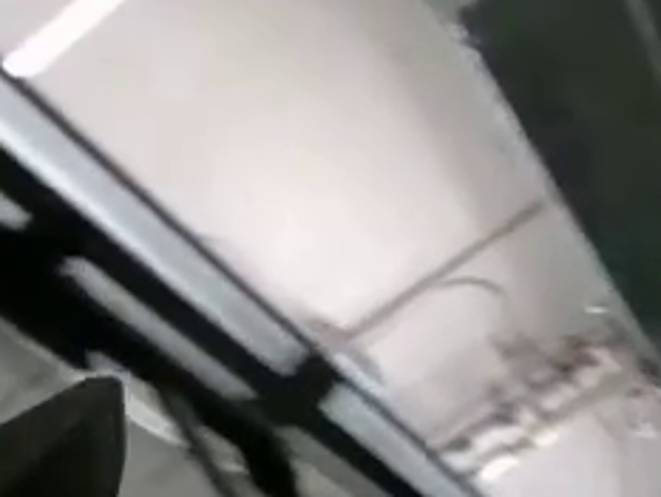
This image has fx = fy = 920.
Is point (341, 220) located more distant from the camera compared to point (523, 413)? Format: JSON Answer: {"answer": false}
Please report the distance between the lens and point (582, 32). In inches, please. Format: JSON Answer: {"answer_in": 39.2}
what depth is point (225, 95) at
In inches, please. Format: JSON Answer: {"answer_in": 41.8}
